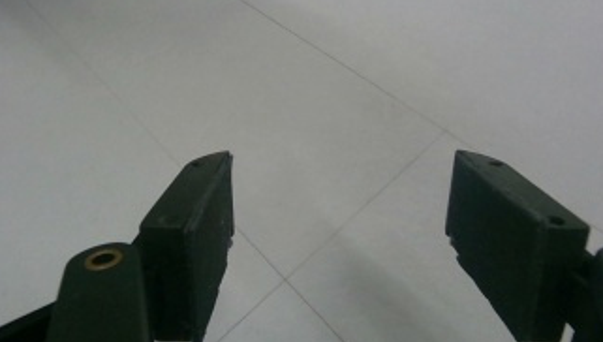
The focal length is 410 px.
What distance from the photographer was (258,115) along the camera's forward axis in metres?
0.190

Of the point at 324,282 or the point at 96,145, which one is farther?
the point at 96,145

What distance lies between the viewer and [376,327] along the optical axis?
135 millimetres

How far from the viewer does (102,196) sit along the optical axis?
0.571ft

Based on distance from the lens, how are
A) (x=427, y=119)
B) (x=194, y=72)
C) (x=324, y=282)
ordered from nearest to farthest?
(x=324, y=282) → (x=427, y=119) → (x=194, y=72)

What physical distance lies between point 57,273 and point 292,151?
0.103m

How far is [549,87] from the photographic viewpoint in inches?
7.20

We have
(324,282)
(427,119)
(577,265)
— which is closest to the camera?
(577,265)

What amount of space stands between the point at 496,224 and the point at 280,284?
87 mm

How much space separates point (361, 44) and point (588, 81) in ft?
0.350

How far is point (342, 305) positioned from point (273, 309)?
0.024m

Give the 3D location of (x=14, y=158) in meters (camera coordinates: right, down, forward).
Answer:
(-0.134, -0.006, 0.189)

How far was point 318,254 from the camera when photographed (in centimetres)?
15.1

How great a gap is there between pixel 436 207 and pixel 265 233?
0.066 m

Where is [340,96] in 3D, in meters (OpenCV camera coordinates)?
(0.019, -0.035, 0.192)

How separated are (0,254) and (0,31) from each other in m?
0.154

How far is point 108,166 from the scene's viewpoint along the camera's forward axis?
0.182m

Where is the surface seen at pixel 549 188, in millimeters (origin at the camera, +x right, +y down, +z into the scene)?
(96, 7, 156)

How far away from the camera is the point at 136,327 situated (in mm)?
55

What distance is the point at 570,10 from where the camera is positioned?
0.210 meters

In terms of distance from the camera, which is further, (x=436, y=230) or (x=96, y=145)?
(x=96, y=145)

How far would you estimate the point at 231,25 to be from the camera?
22.7 cm
